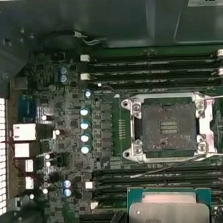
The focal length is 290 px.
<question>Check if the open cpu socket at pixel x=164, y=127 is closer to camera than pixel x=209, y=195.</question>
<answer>no</answer>
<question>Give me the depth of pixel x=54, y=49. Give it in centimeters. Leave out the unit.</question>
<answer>33.1</answer>
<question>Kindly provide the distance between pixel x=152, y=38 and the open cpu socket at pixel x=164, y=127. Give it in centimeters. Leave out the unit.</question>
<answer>9.7</answer>
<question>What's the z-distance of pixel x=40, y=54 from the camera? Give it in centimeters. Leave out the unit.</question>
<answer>34.2</answer>
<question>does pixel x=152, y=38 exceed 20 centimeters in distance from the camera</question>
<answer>yes</answer>
